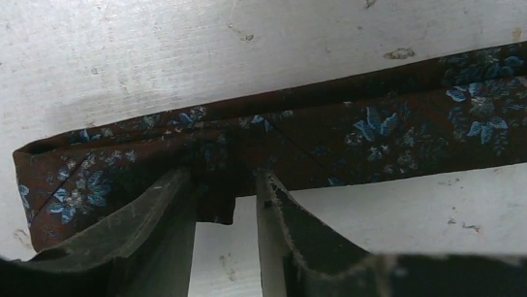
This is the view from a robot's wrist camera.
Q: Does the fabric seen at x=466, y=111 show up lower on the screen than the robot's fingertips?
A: no
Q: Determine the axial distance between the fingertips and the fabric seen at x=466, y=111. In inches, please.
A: 0.7 in
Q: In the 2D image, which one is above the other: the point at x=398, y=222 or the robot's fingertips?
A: the robot's fingertips
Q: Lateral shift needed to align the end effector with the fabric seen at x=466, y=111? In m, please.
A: right 0.085 m
